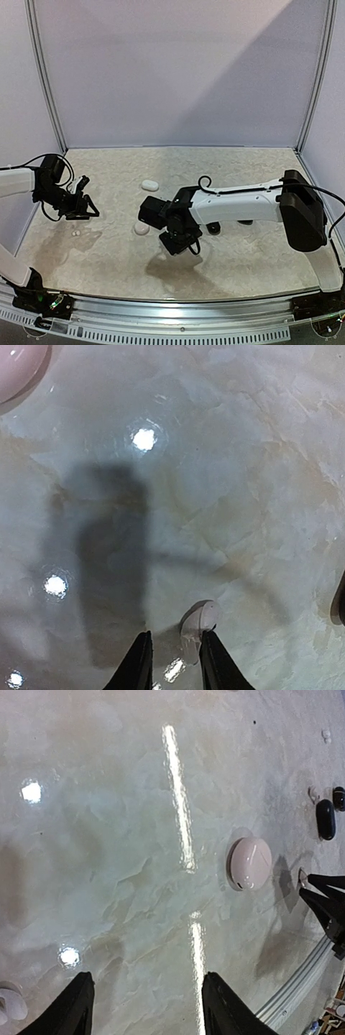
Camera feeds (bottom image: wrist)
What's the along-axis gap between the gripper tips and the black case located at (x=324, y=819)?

About 24.0 cm, forward only.

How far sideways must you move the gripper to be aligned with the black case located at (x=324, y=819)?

About 27.0 cm to the right.

